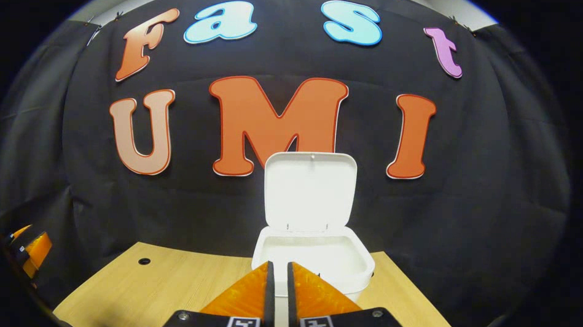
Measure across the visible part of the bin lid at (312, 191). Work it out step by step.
Physical span ≈ 18.3 cm
Opposite edges: (264, 190), (354, 193)
Span in the image = √((354 - 264)² + (193 - 190)²) = 90 px
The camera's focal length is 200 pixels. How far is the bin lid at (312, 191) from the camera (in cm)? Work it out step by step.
Distance = focal length × physical span / span in the image = 200 × 18.3 / 90 = 40.7 cm
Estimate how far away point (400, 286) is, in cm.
44.1
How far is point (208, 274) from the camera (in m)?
0.546
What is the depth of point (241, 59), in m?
0.403
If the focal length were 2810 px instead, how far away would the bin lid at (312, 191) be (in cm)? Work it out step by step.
Distance = focal length × physical span / span in the image = 2810 × 18.3 / 90 = 571.4 cm
